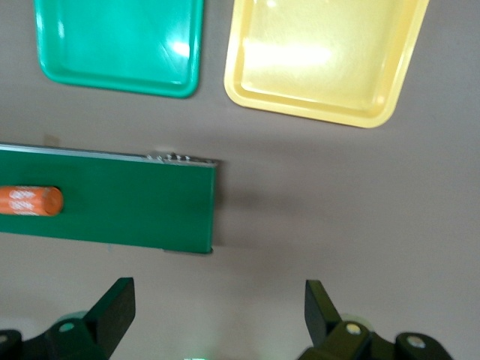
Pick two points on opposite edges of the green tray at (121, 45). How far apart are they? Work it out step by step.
Actual size ≈ 25.5 cm
Edge pixels: (37, 49), (199, 49)
Apparent size = 199 - 37 = 162 px
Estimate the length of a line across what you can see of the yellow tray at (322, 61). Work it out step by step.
Actual size ≈ 27.1 cm
Edge pixels: (228, 41), (408, 65)
Apparent size = sqrt((408 - 228)^2 + (65 - 41)^2) = 182 px
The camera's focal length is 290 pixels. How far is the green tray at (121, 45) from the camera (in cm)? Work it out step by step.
Depth = focal length * actual size / apparent size = 290 * 25.5 / 162 = 45.6 cm
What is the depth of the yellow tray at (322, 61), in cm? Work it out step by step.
Depth = focal length * actual size / apparent size = 290 * 27.1 / 182 = 43.2 cm
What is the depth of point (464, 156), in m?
0.48
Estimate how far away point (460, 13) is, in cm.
42.3
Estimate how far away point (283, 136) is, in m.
0.49
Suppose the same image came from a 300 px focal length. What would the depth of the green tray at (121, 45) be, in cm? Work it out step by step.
Depth = focal length * actual size / apparent size = 300 * 25.5 / 162 = 47.2 cm
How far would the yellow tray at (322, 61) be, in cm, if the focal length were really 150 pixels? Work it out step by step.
Depth = focal length * actual size / apparent size = 150 * 27.1 / 182 = 22.3 cm
